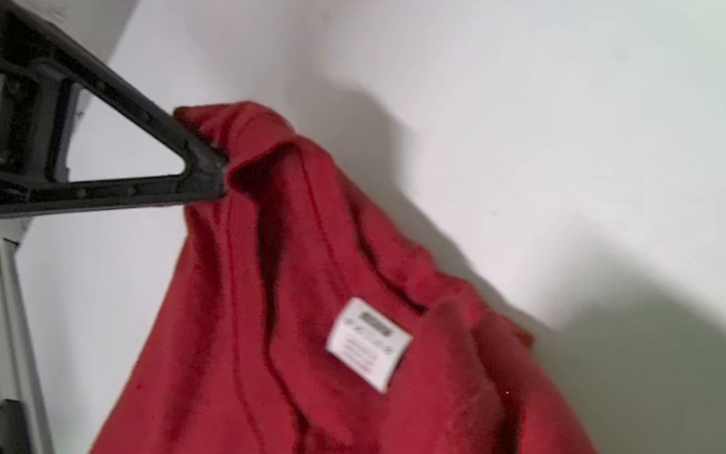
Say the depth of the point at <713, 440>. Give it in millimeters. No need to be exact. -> It's about 116 mm away.
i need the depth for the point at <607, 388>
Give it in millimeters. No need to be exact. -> 138 mm or so.
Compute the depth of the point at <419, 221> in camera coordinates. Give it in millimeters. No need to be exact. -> The point at <419, 221> sits about 212 mm away.
